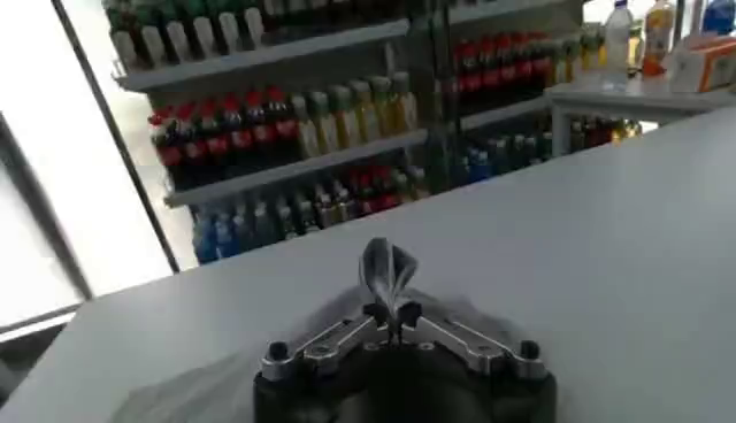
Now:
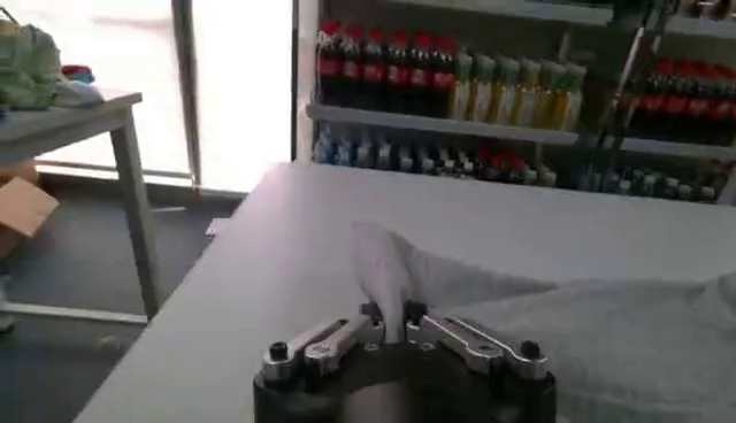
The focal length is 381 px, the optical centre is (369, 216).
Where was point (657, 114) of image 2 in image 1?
[479, 89]
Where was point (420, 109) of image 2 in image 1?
[277, 160]
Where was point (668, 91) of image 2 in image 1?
[480, 68]
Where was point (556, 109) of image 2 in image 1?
[398, 115]
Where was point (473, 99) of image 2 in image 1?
[321, 134]
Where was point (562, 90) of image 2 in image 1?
[396, 97]
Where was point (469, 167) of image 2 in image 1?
[345, 194]
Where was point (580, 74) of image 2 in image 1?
[404, 78]
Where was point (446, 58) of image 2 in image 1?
[281, 106]
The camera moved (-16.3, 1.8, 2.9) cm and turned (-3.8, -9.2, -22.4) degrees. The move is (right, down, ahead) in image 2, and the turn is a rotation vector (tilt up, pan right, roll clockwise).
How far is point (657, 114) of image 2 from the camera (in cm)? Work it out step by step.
Match in image 1: (479, 89)
Lens distortion: small
With the camera's turn undone = (479, 89) rotated by (3.8, 9.2, 22.4) degrees = (601, 120)
Parallax in x = 601 - 657 = -56 px
Pixels from centre = 601 - 369 = 232 px
Depth = (focal length * move right - pixels from centre * move ahead) / parallax = (381 * (-16.3) - 232 * 2.9) / (-56) = (-6210.3 - 672.8) / (-56) = -6883.1 / (-56) = 122.9 cm
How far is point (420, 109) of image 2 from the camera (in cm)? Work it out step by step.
Match in image 1: (277, 160)
Lens distortion: small
With the camera's turn undone = (277, 160) rotated by (3.8, 9.2, 22.4) degrees = (370, 117)
Parallax in x = 370 - 420 = -50 px
Pixels from centre = 370 - 369 = 1 px
Depth = (focal length * move right - pixels from centre * move ahead) / parallax = (381 * (-16.3) - 1 * 2.9) / (-50) = (-6210.3 - 2.9) / (-50) = -6213.2 / (-50) = 124.3 cm
